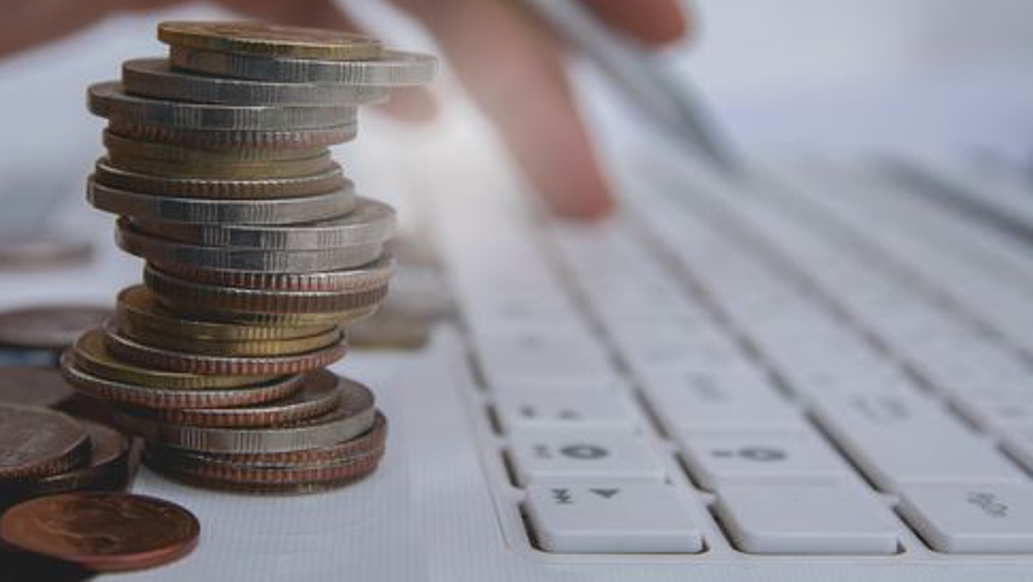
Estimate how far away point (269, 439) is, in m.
0.155
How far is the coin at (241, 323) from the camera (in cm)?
15.6
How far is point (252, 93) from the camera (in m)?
0.152
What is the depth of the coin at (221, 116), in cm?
15.1
